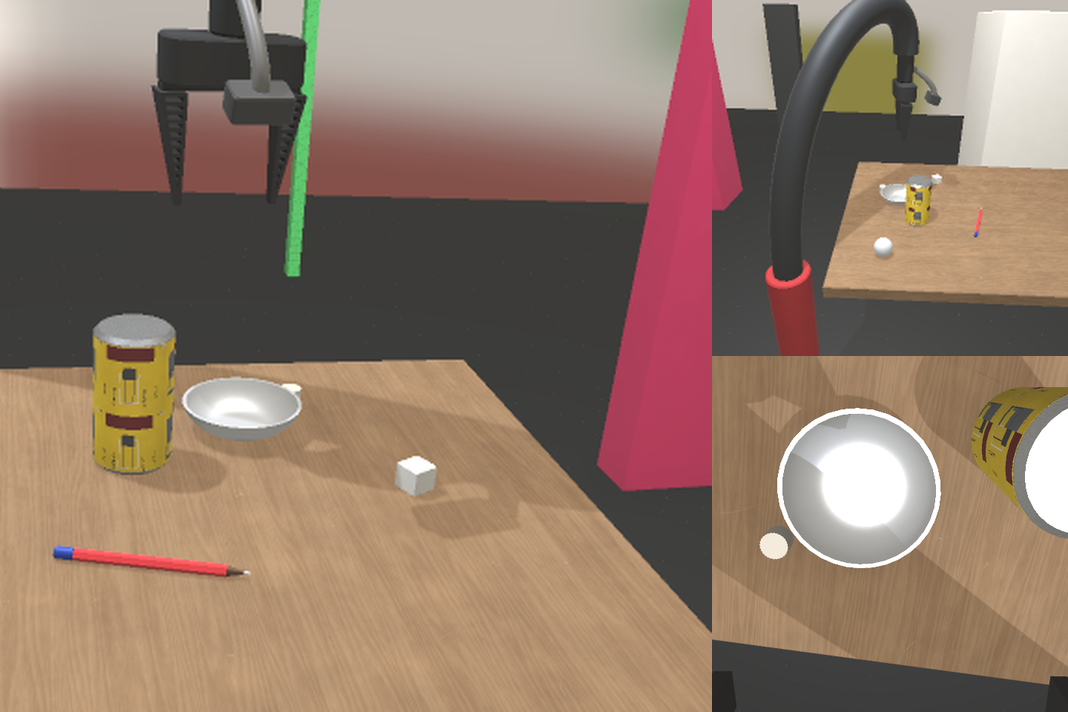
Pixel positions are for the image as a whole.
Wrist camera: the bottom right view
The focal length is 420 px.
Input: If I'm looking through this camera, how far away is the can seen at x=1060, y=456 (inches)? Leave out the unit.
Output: 6.9
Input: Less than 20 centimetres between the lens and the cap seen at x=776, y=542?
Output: no
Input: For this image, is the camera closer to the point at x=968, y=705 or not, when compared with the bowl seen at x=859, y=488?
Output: no
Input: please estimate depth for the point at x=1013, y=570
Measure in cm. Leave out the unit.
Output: 32.5
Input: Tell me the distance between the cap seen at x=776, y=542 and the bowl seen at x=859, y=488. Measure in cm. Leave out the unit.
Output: 7.2
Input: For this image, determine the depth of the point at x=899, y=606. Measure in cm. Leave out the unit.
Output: 33.7
